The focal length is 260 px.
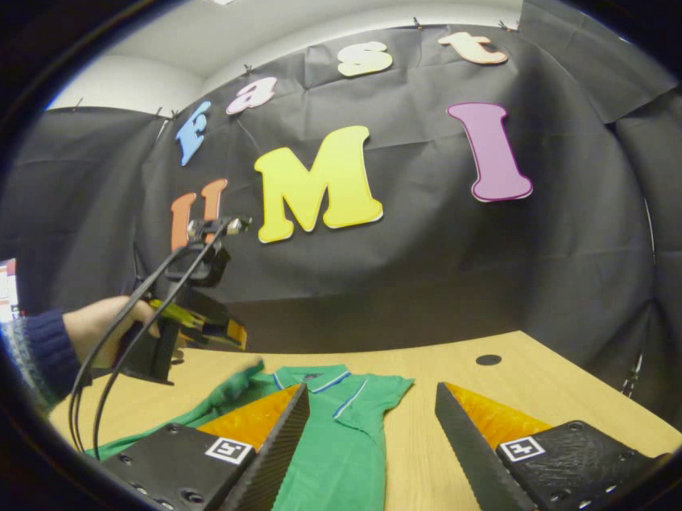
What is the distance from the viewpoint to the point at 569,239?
42.5cm

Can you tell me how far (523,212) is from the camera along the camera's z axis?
469 millimetres

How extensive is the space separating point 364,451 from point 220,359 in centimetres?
57.8

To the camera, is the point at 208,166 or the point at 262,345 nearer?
the point at 262,345

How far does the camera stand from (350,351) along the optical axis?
0.617m

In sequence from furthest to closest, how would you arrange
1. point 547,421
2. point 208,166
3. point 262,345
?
1. point 208,166
2. point 262,345
3. point 547,421

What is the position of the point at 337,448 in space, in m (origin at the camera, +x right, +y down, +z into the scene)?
(-0.015, 0.274, 0.240)

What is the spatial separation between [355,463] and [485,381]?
10.70 inches

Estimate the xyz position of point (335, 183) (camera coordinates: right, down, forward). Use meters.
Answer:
(-0.018, -0.207, 0.629)

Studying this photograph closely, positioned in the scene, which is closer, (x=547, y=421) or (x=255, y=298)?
(x=547, y=421)

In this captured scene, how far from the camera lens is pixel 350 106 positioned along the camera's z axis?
0.659 meters

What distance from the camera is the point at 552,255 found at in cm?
45.0

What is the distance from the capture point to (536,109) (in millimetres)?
431

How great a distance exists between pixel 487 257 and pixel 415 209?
20.3 centimetres

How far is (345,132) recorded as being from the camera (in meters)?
0.641

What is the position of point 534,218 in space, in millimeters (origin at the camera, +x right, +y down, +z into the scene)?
(431, -107, 462)

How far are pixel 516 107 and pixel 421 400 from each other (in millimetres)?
798

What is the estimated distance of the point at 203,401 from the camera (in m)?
0.358

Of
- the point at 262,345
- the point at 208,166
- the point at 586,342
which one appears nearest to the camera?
the point at 586,342

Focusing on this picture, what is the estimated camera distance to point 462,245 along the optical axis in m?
0.520

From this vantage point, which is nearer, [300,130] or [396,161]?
[396,161]

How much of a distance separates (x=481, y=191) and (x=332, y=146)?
0.403 m

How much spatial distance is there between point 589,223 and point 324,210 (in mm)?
665
